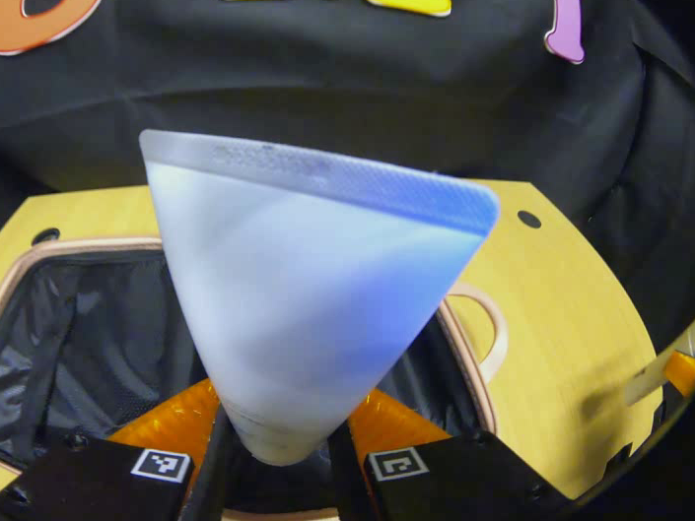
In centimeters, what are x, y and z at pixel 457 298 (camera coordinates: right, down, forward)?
(14.3, 5.6, 38.6)

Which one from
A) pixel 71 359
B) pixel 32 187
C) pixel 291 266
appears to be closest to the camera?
pixel 291 266

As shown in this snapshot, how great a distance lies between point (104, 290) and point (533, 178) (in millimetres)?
868

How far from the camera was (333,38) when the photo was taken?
342mm

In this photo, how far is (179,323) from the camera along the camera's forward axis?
0.803 feet

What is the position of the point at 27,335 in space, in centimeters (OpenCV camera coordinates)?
(-31.7, 9.8, 18.7)

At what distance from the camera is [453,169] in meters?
0.589

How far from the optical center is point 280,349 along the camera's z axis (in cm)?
6.2

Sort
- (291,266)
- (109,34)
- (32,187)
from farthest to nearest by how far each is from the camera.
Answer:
(32,187), (109,34), (291,266)

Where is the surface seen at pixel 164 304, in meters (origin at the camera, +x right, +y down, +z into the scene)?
(-0.170, 0.050, 0.258)

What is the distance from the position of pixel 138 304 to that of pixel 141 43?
0.407 metres

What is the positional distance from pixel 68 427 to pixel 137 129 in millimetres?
471

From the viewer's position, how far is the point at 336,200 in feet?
0.144

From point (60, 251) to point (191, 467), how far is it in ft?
1.180

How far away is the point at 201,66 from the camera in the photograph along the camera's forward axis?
32.8cm

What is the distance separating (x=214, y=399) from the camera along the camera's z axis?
0.110 m

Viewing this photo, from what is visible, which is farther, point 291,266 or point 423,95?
point 423,95

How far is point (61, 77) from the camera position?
0.806 ft

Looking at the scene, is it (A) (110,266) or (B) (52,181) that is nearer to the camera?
(A) (110,266)

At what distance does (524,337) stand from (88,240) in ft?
1.814

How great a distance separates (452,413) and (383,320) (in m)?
0.246

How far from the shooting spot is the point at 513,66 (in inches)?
16.42
